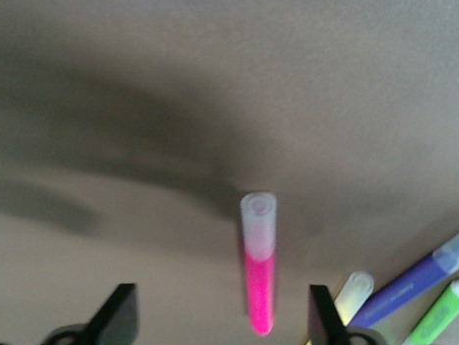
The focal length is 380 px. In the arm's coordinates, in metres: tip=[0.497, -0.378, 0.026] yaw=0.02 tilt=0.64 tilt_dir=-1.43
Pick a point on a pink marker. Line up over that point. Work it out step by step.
Pink marker: pixel (261, 271)
Where the gripper would land: (217, 245)
Gap right in the image ≈ 0.022 m
Gap up in the image ≈ -0.016 m
Image right, in the arm's axes = (cos(yaw), sin(yaw)) = (cos(0.02), sin(0.02)) = (1.000, 0.020)
Image up, in the arm's axes = (-sin(yaw), cos(yaw)) = (-0.020, 1.000)
Move = gap right · image right + gap up · image up = 0.022 · (1.000, 0.020) + (-0.016) · (-0.020, 1.000) = (0.022, -0.016) m
Goal = tip + move = (0.497, -0.378) + (0.022, -0.016) = (0.519, -0.394) m
Distance to move = √(0.022² + (-0.016)²) = 0.027 m
Lined up before moving (within 0.02 m)? 0.027 ≥ 0.02, so no
